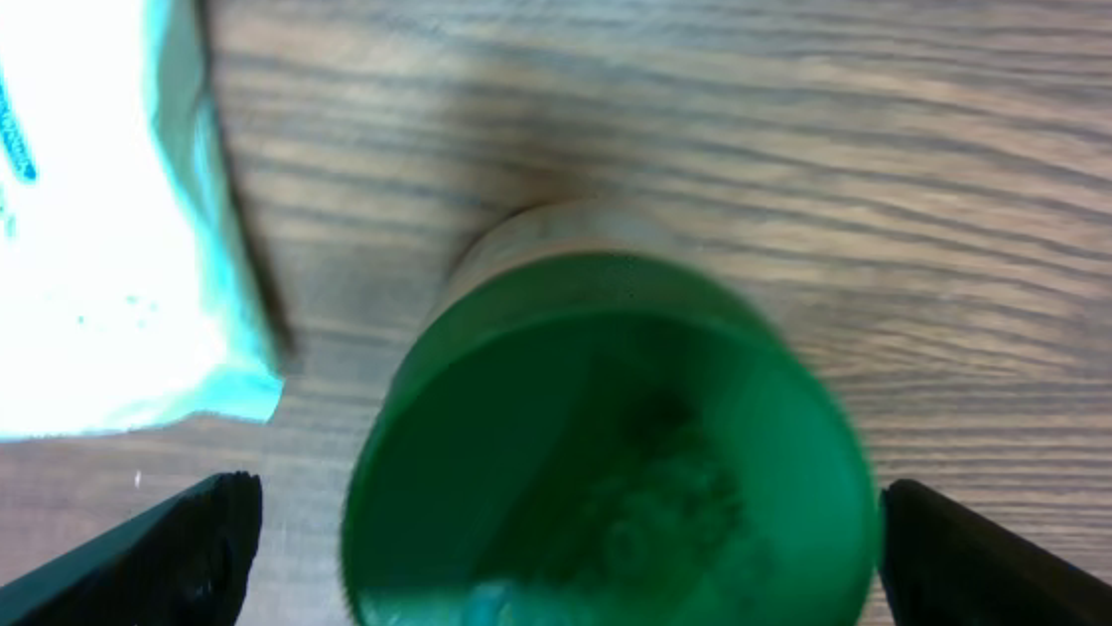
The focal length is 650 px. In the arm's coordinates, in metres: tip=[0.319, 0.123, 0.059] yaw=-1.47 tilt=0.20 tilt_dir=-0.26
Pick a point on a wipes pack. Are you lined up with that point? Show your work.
Wipes pack: at (106, 336)
Where the gripper would land: (568, 510)
Offset right in the picture ≈ -0.095 m
Offset up in the picture ≈ 0.011 m
Picture right, in the arm's axes = (cos(yaw), sin(yaw)) = (cos(-1.47), sin(-1.47)) = (0.101, -0.995)
Picture up, in the arm's axes = (-sin(yaw), cos(yaw)) = (0.995, 0.101)
Move = offset right · picture right + offset up · picture up = -0.095 · (0.101, -0.995) + 0.011 · (0.995, 0.101) = (0.001, 0.096) m
Goal = tip + move = (0.319, 0.123) + (0.001, 0.096) = (0.320, 0.219) m
Length of the move = √(0.001² + 0.096²) = 0.096 m
Lined up (within 0.02 m)? 0.096 ≥ 0.02, so no
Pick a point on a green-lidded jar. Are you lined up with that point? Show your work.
Green-lidded jar: at (612, 485)
Where the gripper would land: (568, 510)
Offset right in the picture ≈ 0.004 m
Offset up in the picture ≈ 0.017 m
Picture right, in the arm's axes = (cos(yaw), sin(yaw)) = (cos(-1.47), sin(-1.47)) = (0.101, -0.995)
Picture up, in the arm's axes = (-sin(yaw), cos(yaw)) = (0.995, 0.101)
Move = offset right · picture right + offset up · picture up = 0.004 · (0.101, -0.995) + 0.017 · (0.995, 0.101) = (0.017, -0.002) m
Goal = tip + move = (0.319, 0.123) + (0.017, -0.002) = (0.336, 0.121) m
Length of the move = √(0.017² + (-0.002)²) = 0.017 m
Lined up (within 0.02 m)? 0.017 < 0.02, so yes
